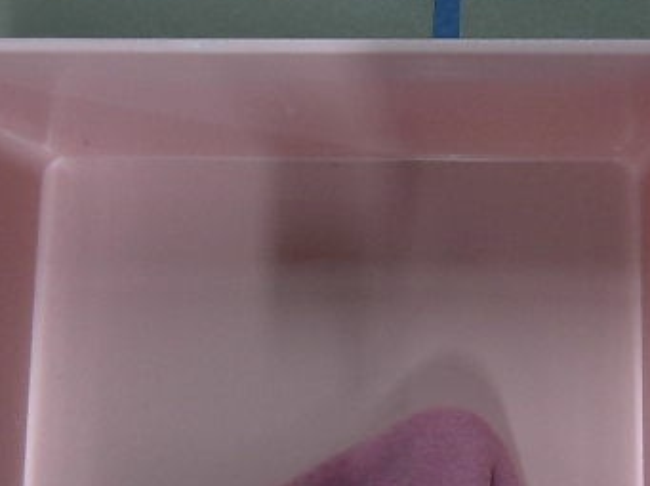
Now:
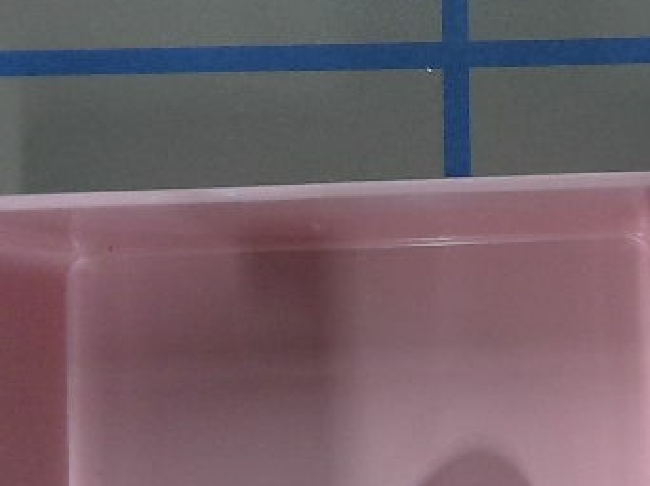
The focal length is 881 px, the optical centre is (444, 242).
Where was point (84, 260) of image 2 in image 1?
[62, 157]
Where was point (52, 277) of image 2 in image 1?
[27, 169]
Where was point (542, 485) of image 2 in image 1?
[515, 410]
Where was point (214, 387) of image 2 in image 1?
[184, 293]
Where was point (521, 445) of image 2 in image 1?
[495, 367]
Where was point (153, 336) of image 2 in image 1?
[126, 238]
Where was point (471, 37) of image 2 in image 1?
out of view
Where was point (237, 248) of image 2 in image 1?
[216, 153]
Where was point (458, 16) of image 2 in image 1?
out of view
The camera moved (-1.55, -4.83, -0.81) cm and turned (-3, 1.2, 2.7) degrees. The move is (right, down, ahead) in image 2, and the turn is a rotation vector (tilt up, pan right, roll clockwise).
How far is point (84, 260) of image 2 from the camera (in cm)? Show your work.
In image 1: (62, 157)
Lens distortion: small
Without the rotation = (62, 157) rotated by (3, -1.2, -2.7) degrees = (33, 128)
Shift in y = 128 - 260 = -132 px
Pixels from centre = 128 - 242 = -114 px
Depth = (focal length * move down - pixels from centre * move ahead) / shift = (881 * (-4.83) - (-114) * (-0.81)) / (-132) = (-4255.23 - 92.34) / (-132) = -4347.57 / (-132) = 32.9 cm
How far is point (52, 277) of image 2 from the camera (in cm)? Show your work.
In image 1: (27, 169)
Lens distortion: small
Without the rotation = (27, 169) rotated by (3, -1.2, -2.7) degrees = (-2, 142)
Shift in y = 142 - 277 = -135 px
Pixels from centre = 142 - 242 = -100 px
Depth = (focal length * move down - pixels from centre * move ahead) / shift = (881 * (-4.83) - (-100) * (-0.81)) / (-135) = (-4255.23 - 81) / (-135) = -4336.23 / (-135) = 32.1 cm
